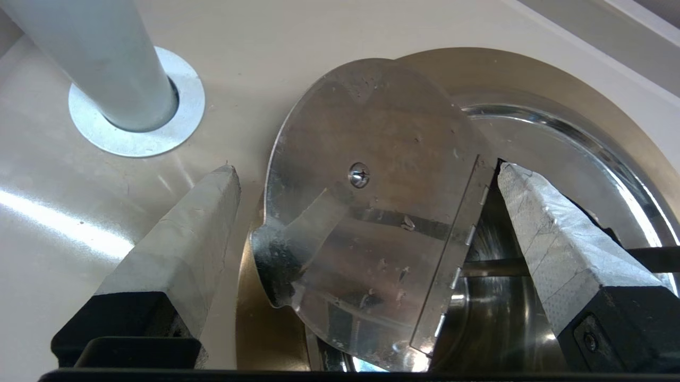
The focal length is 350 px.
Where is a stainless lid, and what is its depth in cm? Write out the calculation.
Pixel: (372, 238)
Endpoints: (319, 337), (422, 74)
Size in the image = sqrt((422 - 319)**2 + (337 - 74)**2) = 282 px
True size ~ 13.1 cm
Distance from the camera = focal length * true size / size in the image = 350 * 13.1 / 282 = 16.3 cm
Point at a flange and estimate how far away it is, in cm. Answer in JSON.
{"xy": [530, 79], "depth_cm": 23.0}
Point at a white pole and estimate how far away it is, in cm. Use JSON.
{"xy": [106, 69], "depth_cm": 12.0}
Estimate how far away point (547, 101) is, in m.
0.228
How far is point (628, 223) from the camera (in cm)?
22.4
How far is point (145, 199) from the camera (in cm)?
16.1
